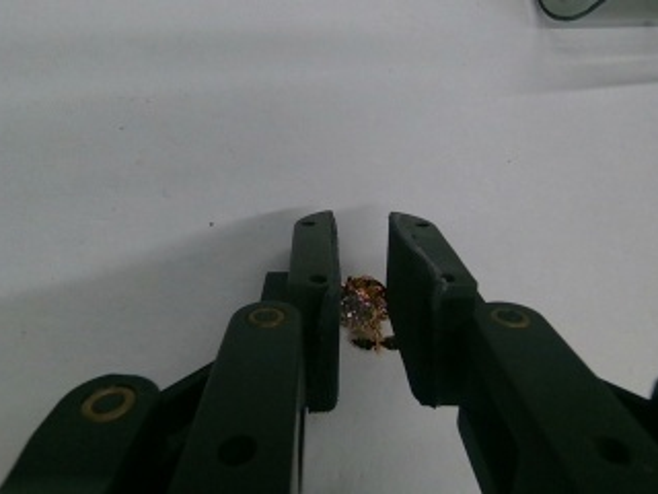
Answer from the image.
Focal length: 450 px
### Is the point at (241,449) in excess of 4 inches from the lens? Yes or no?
no

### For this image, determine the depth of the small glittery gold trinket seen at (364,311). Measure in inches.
3.9 inches

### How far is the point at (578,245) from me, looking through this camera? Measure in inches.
5.7 inches

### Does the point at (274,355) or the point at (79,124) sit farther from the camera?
the point at (79,124)

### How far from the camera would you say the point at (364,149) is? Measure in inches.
4.9 inches

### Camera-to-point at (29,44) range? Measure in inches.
3.9 inches

